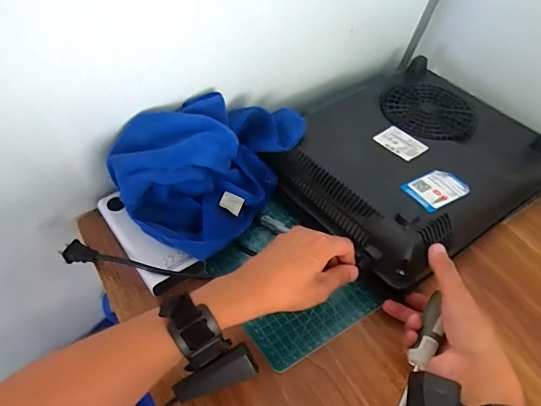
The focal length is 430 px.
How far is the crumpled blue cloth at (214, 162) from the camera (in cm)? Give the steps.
Edge pixels: (284, 108), (202, 260)
Physical span ≈ 20.4 cm
Apparent span = √((284 - 202)² + (260 - 108)²) = 173 px
Distance = focal length · physical span / apparent span = 430 · 20.4 / 173 = 50.7 cm
